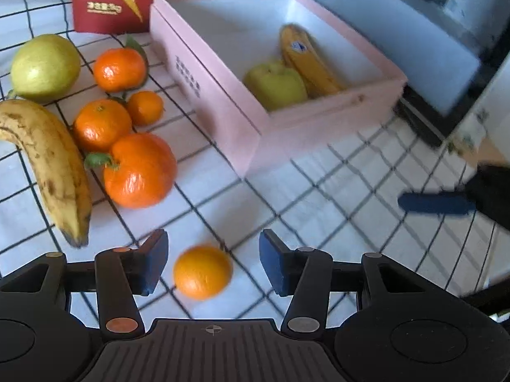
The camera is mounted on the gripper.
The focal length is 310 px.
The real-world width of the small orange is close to 3 cm.
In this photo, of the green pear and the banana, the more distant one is the banana.
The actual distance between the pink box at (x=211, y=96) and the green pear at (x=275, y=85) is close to 5 cm.
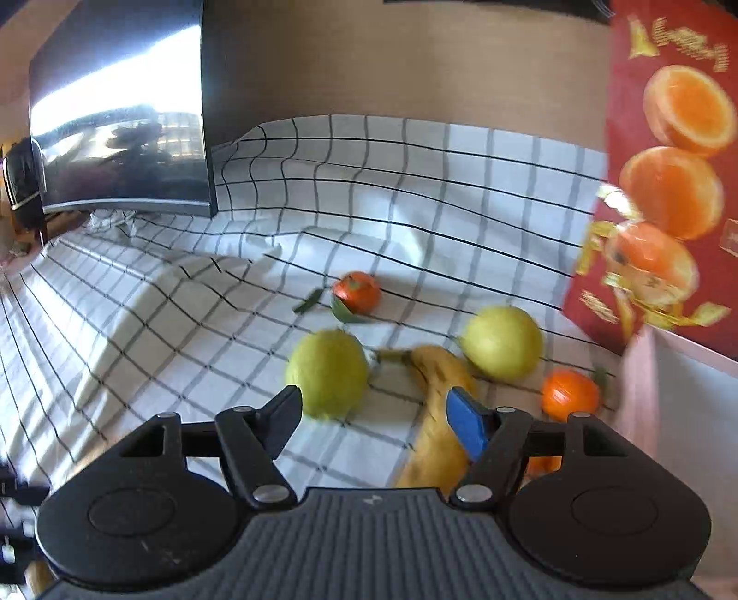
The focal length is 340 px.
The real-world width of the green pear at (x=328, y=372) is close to 6 cm.
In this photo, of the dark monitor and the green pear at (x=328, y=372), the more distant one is the dark monitor.
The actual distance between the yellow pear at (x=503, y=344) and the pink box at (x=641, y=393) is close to 12 cm.
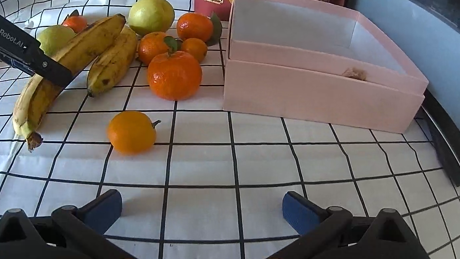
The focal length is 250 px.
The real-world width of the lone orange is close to 4 cm.
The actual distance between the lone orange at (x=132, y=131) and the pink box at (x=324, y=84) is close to 15 cm.
